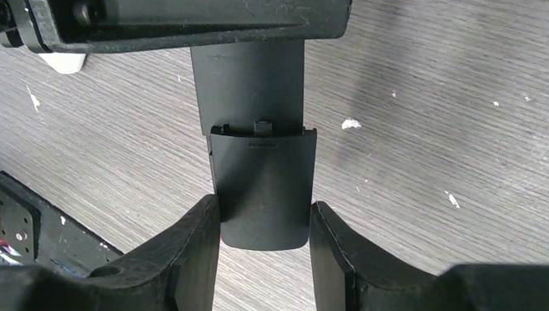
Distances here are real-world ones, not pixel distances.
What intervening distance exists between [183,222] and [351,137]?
11.6 cm

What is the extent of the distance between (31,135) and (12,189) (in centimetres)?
8.2

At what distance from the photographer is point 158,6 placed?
101 mm

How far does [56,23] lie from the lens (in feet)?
0.288

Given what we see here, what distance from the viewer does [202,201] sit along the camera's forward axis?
0.135 m

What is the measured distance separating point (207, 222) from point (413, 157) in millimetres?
120

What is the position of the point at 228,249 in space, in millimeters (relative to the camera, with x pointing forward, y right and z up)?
(263, -34, -69)

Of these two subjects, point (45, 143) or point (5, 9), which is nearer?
point (5, 9)

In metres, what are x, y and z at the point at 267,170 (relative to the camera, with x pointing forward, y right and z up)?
(0.134, -0.003, -0.006)

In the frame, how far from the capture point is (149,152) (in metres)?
0.270

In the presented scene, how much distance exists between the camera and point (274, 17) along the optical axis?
103mm

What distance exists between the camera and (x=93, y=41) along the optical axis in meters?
0.093

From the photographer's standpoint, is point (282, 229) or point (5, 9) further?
point (282, 229)

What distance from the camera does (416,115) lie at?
0.180 m

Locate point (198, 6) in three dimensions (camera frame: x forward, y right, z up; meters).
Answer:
(0.101, -0.021, 0.041)

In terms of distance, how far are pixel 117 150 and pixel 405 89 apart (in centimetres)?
21.9

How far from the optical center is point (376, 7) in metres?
0.174

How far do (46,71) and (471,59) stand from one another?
310 millimetres

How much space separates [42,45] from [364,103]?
0.144 meters

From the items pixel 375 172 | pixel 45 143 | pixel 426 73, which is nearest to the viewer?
pixel 426 73

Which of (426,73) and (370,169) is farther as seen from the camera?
(370,169)

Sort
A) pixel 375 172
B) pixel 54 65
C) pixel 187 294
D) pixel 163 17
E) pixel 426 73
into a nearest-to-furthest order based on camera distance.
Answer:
1. pixel 187 294
2. pixel 163 17
3. pixel 426 73
4. pixel 375 172
5. pixel 54 65

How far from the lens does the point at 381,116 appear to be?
18.7 cm
